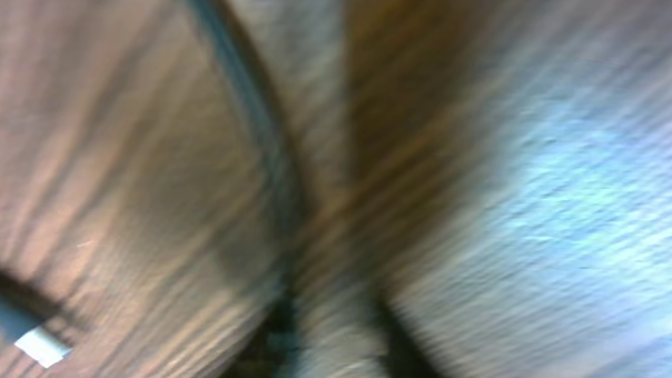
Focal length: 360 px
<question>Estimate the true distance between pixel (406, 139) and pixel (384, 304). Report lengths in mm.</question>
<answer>46 millimeters</answer>
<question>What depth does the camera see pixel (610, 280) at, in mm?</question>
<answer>79 millimeters</answer>
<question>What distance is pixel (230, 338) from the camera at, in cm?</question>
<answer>11.4 centimeters</answer>
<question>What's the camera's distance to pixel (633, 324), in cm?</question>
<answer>8.4 centimeters</answer>
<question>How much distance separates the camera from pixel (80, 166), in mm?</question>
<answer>90 millimeters</answer>
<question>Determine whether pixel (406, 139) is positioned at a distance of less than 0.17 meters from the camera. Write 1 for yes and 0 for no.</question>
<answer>1</answer>
